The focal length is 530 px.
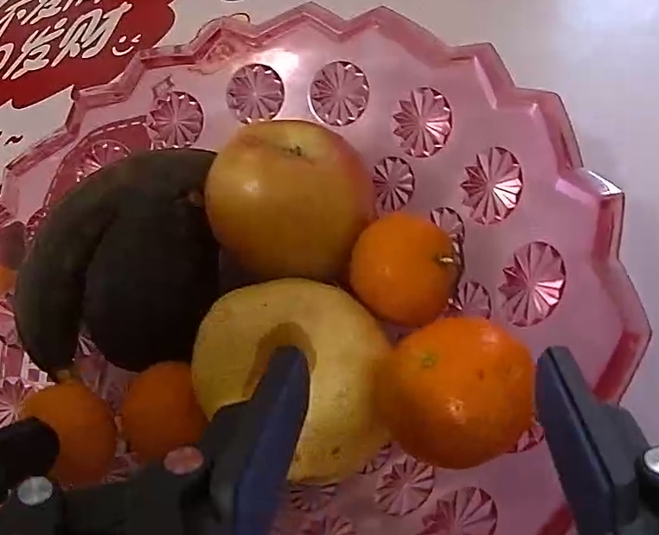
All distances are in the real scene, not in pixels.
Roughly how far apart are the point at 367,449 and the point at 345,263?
66mm

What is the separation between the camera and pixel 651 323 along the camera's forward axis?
19.1cm

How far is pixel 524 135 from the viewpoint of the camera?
17.6 centimetres

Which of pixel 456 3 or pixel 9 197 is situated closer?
pixel 9 197

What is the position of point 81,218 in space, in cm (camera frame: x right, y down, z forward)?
(-11.0, -1.9, 21.4)

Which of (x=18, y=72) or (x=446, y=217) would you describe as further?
(x=18, y=72)

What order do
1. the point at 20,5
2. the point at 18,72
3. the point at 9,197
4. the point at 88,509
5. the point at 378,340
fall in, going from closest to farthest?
the point at 88,509 < the point at 378,340 < the point at 9,197 < the point at 18,72 < the point at 20,5

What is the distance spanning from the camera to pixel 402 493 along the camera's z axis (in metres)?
0.166

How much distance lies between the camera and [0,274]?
216 millimetres

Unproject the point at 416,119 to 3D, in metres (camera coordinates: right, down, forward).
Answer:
(0.036, -0.062, 0.214)

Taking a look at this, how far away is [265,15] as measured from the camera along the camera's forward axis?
0.346 m

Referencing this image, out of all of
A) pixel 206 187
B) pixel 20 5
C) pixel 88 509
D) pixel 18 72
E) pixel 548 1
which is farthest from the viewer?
pixel 20 5

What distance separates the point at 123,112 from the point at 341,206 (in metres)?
0.134

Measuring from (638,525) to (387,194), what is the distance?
17.7 cm

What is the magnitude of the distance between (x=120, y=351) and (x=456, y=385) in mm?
136

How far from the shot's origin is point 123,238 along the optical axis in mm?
201

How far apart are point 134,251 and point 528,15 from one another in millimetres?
267

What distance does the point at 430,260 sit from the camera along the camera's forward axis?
17.5 cm

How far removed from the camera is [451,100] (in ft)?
0.655

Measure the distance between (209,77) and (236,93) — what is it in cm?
1.6

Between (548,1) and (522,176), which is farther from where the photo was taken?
(548,1)

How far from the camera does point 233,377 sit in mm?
161

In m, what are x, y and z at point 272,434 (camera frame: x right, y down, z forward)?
(-0.011, 0.032, 0.097)
